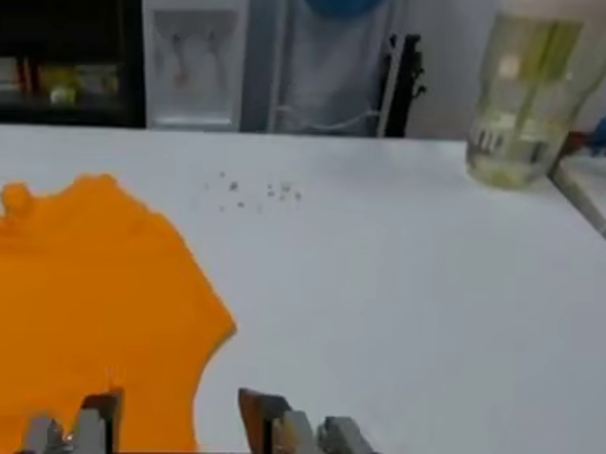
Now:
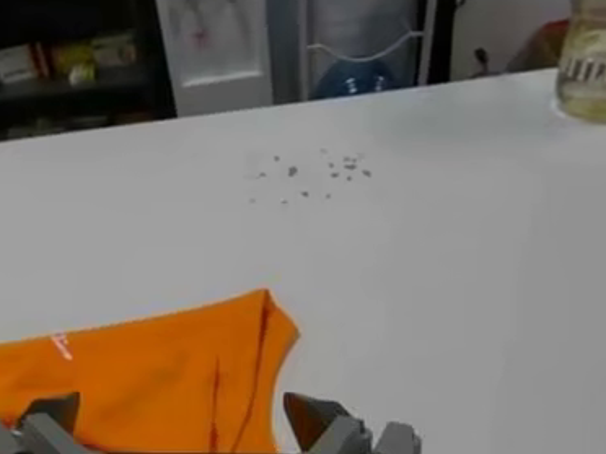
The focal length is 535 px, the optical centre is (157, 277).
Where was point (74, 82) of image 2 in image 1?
[54, 100]
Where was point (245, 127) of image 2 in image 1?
[202, 147]
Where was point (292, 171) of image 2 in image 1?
[233, 186]
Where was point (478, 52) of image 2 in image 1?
hidden
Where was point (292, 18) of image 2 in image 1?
[267, 80]
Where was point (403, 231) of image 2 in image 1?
[322, 247]
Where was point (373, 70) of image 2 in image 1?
hidden
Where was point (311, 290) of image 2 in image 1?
[235, 282]
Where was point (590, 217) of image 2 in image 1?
[477, 256]
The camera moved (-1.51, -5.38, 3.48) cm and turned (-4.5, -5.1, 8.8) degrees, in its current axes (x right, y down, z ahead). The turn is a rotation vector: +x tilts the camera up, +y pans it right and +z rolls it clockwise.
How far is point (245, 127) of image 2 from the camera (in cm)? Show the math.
In image 1: (202, 147)
Lens distortion: small
With the camera's turn undone = (202, 147) rotated by (4.5, 5.1, -8.8) degrees = (227, 91)
Disparity in y = 91 − 127 = -36 px
Pixels from centre = 91 − 277 = -186 px
Depth = (focal length × move down − pixels from centre × move ahead) ÷ disparity = (535 × (-5.38) − (-186) × 3.48) ÷ (-36) = (-2878.3 − (-647.28)) ÷ (-36) = -2231.02 ÷ (-36) = 62.0 cm
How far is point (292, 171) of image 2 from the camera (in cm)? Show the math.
In image 1: (233, 186)
Lens distortion: small
With the camera's turn undone = (233, 186) rotated by (4.5, 5.1, -8.8) degrees = (265, 126)
Disparity in y = 126 − 171 = -45 px
Pixels from centre = 126 − 277 = -151 px
Depth = (focal length × move down − pixels from centre × move ahead) ÷ disparity = (535 × (-5.38) − (-151) × 3.48) ÷ (-45) = (-2878.3 − (-525.48)) ÷ (-45) = -2352.82 ÷ (-45) = 52.3 cm
